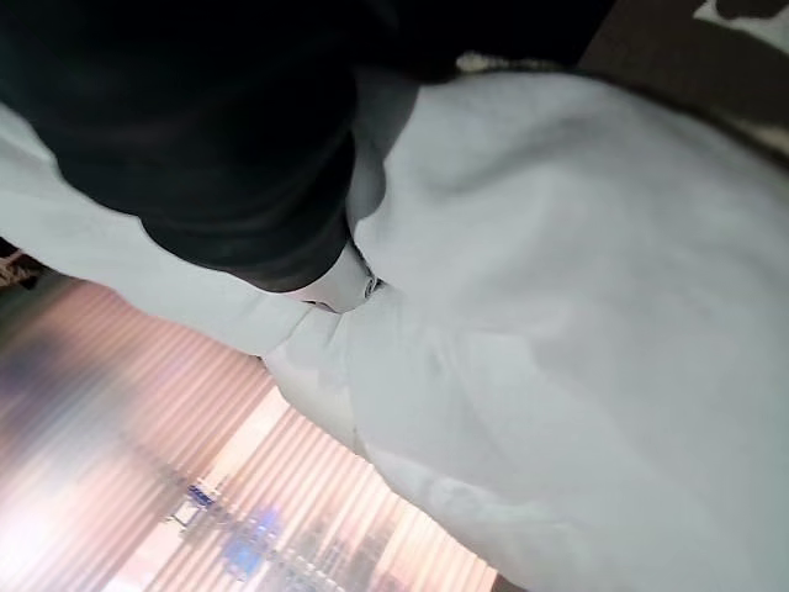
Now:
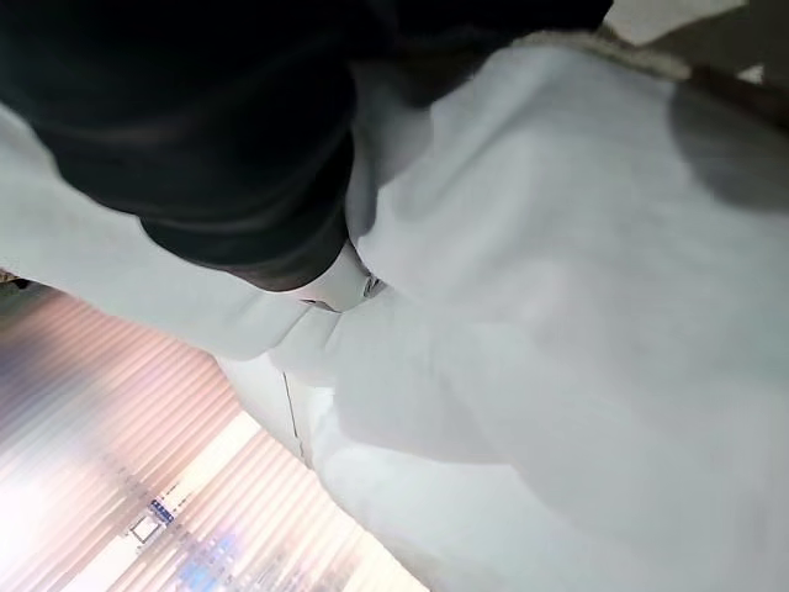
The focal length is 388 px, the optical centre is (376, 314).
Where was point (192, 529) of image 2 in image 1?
[232, 510]
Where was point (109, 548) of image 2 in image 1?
[153, 534]
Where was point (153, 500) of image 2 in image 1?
[190, 485]
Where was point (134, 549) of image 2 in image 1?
[178, 533]
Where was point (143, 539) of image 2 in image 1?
[185, 523]
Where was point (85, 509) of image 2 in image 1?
[126, 500]
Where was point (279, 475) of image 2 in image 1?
[308, 452]
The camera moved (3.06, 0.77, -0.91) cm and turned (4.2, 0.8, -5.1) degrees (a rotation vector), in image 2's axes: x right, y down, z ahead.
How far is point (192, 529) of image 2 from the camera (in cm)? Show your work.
In image 1: (232, 510)
Lens distortion: small
With the camera's turn undone = (232, 510) rotated by (-4.2, -0.8, 5.1) degrees = (201, 534)
Disparity in x = 201 - 192 = 9 px, too small to triangulate
Depth ≈ 124.5 cm
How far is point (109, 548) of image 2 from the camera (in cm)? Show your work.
In image 1: (153, 534)
Lens distortion: small
With the camera's turn undone = (153, 534) rotated by (-4.2, -0.8, 5.1) degrees = (115, 553)
Disparity in x = 115 - 109 = 6 px, too small to triangulate
Depth ≈ 118.7 cm
